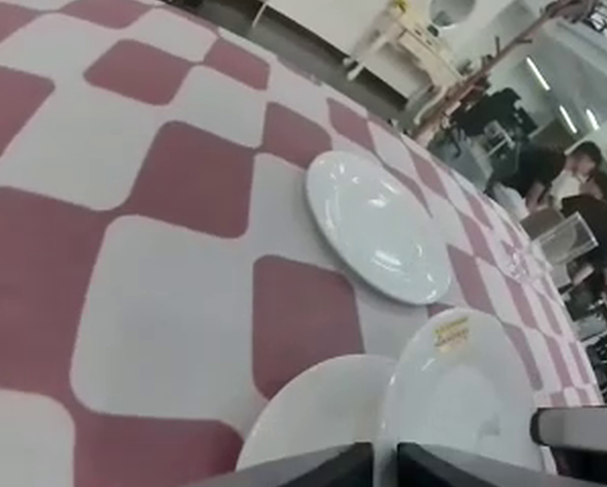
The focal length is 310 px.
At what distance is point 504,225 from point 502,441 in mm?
510

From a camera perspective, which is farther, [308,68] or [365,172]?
[308,68]

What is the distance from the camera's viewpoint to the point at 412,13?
110.04 inches

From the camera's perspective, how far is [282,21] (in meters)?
2.959

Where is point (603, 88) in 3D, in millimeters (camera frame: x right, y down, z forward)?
(4350, -2685, 3182)

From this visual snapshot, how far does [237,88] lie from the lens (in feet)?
0.888

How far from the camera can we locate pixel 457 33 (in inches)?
118.09

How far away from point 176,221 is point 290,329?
0.081 meters

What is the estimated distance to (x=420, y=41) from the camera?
2685 mm

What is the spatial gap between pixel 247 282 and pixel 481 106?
4.554 m

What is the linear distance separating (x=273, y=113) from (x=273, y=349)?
214 mm

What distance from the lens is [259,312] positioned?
0.511 feet

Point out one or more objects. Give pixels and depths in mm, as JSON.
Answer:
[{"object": "held plate", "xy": [449, 396], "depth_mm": 123}]

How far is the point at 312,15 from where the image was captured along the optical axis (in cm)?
291.0

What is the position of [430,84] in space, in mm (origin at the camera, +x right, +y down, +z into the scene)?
(1440, -1996, 3415)

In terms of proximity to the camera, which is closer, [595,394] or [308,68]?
[595,394]

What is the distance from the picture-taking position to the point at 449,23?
2.928 m

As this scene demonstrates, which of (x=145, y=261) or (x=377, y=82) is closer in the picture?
(x=145, y=261)
